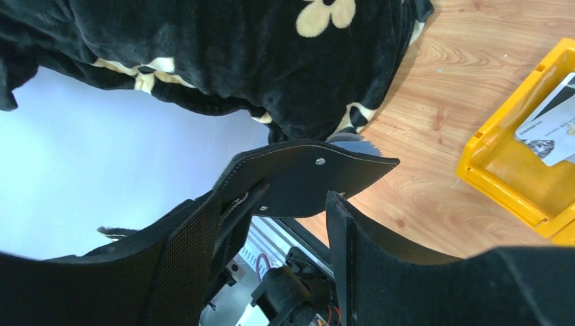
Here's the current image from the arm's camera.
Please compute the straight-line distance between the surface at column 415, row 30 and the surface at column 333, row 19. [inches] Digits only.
7.1

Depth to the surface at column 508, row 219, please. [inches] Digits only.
14.7

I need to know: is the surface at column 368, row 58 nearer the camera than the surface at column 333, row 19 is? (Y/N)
N

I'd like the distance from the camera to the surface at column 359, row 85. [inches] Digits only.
18.6

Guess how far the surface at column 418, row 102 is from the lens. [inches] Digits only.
18.5

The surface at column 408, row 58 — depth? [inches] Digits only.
19.3

